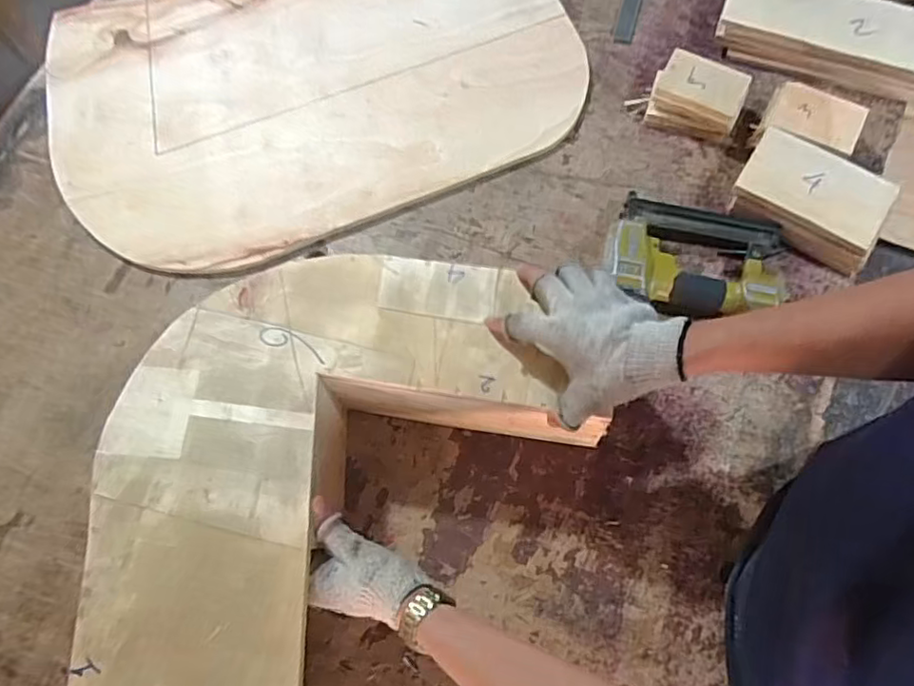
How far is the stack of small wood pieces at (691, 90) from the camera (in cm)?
75.4
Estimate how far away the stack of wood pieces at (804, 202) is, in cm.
71.7
